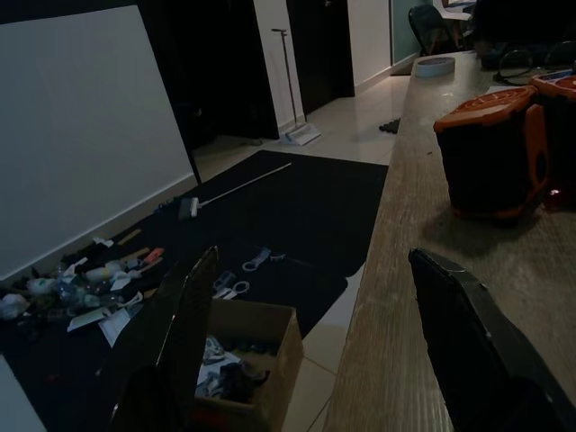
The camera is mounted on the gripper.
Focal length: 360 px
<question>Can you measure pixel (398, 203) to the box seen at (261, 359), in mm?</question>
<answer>approximately 795 mm</answer>
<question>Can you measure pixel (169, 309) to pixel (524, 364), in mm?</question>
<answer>approximately 69 mm</answer>
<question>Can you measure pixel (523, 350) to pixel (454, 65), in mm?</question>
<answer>approximately 837 mm</answer>
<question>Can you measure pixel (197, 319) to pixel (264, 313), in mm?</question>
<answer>approximately 959 mm</answer>
